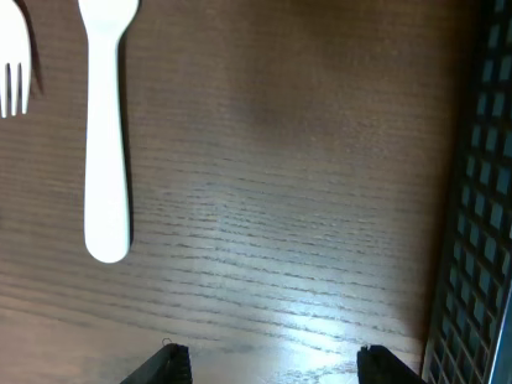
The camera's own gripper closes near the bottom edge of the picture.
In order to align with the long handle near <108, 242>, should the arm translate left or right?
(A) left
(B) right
(A) left
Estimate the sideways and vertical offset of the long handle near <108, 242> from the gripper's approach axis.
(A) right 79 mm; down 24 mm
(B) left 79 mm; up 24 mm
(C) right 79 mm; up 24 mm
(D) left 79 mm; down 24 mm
(D) left 79 mm; down 24 mm
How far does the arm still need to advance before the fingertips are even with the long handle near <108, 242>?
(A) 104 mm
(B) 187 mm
(A) 104 mm
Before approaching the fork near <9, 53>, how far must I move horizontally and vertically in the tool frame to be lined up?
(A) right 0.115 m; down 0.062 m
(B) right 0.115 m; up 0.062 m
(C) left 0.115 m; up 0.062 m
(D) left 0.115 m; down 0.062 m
(C) left 0.115 m; up 0.062 m
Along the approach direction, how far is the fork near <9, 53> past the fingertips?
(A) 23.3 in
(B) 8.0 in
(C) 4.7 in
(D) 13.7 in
(C) 4.7 in
